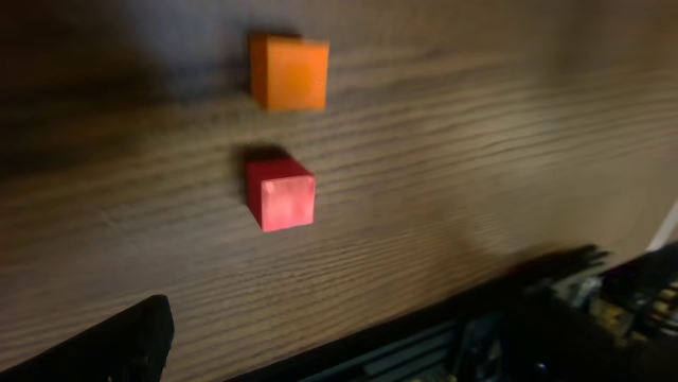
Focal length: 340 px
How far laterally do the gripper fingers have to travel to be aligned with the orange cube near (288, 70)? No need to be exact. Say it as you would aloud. Left: twenty-one millimetres
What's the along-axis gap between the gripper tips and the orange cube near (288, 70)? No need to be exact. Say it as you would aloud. Sixty-eight millimetres
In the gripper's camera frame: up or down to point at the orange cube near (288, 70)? Up
